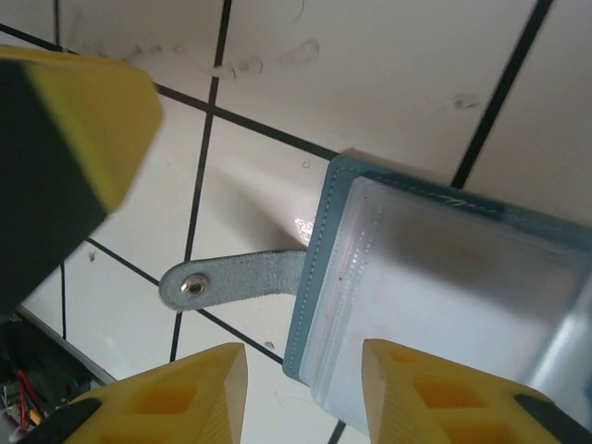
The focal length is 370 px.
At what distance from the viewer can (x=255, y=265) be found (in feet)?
0.461

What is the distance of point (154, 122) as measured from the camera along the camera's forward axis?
0.338ft

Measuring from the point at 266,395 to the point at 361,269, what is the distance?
0.098 metres

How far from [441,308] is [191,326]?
0.436ft

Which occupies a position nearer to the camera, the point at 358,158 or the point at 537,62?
the point at 537,62

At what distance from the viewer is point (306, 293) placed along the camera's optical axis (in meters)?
0.147

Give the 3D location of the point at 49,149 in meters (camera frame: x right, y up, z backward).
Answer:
(-0.051, 0.016, -0.074)

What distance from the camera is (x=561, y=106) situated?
0.322ft

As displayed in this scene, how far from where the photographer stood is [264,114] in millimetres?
140

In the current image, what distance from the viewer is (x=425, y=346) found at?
4.82 inches

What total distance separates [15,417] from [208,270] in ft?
1.116

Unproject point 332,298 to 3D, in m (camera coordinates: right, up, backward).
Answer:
(0.014, -0.027, -0.138)

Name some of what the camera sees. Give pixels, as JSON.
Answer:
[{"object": "frosted clear pocket", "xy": [444, 278]}]

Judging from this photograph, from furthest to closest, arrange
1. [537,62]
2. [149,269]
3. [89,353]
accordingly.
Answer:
[89,353]
[149,269]
[537,62]

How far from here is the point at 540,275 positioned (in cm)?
10.2

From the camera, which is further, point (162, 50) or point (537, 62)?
point (162, 50)

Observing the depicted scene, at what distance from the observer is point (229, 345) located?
8.6 cm

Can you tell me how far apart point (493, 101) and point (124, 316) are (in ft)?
0.728
